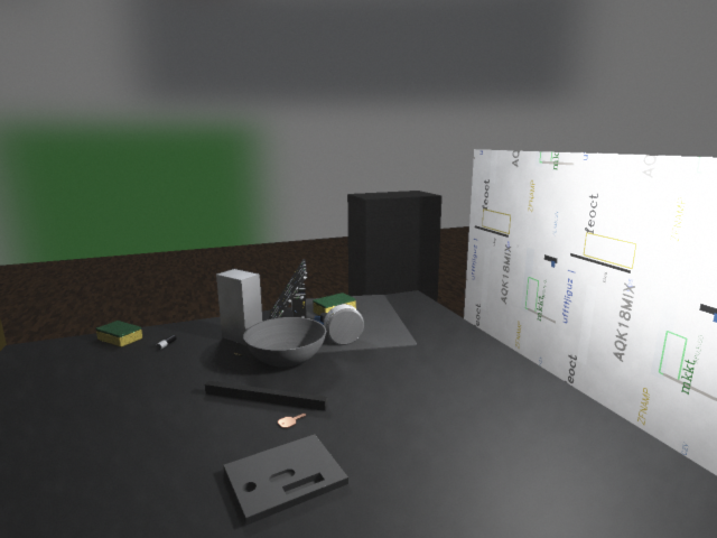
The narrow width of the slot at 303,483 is 1.6 cm.
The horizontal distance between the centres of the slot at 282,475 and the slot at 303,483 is 3.3 cm.
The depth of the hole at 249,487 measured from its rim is 0.9 cm.
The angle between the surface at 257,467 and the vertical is 90°.
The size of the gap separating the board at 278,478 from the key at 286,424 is 4.9 cm.
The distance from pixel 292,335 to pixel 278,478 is 41.7 cm.
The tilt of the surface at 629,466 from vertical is 90°.
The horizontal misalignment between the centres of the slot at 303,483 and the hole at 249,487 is 6.9 cm.
